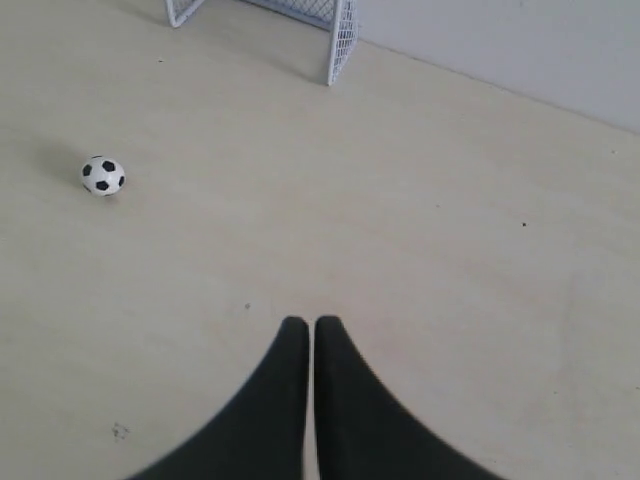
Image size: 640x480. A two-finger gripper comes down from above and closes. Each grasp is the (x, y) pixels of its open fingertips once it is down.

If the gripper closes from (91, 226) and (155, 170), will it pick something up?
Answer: No

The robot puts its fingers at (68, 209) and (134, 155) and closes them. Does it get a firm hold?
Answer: Yes

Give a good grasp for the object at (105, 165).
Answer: [[75, 197], [138, 172]]

